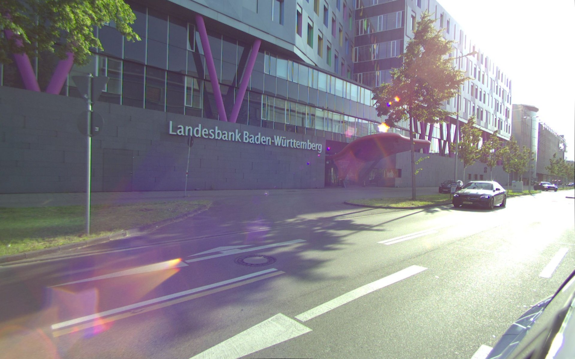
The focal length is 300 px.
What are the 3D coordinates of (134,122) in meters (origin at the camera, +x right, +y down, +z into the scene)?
(-8.89, -3.04, 17.67)

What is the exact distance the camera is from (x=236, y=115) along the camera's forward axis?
73.9 feet

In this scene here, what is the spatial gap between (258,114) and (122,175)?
11952 mm

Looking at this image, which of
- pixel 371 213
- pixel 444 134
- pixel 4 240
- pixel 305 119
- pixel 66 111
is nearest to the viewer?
pixel 4 240

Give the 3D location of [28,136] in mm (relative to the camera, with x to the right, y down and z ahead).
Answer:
(-12492, -1851, 14531)

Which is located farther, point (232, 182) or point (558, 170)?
point (558, 170)

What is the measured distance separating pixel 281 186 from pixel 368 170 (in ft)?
46.7

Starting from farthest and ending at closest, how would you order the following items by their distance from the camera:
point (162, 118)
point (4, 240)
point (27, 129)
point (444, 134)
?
point (444, 134)
point (162, 118)
point (27, 129)
point (4, 240)

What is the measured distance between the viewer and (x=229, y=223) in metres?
8.87

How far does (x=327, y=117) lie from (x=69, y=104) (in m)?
22.3

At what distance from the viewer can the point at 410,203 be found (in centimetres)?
1597

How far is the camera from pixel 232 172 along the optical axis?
22.3 metres

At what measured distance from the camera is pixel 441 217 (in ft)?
37.8

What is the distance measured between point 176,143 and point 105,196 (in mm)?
5901

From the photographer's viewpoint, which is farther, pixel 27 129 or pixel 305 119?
pixel 305 119

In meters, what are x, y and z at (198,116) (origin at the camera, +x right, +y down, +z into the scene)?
(-5.87, -3.94, 20.35)

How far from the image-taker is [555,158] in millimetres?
58386

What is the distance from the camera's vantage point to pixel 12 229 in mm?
7206

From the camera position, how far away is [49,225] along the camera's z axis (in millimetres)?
7773

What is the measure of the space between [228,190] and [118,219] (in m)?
12.7

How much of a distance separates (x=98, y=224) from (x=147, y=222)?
1.24m

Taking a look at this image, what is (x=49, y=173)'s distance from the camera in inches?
595

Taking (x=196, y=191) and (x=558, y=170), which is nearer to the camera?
(x=196, y=191)
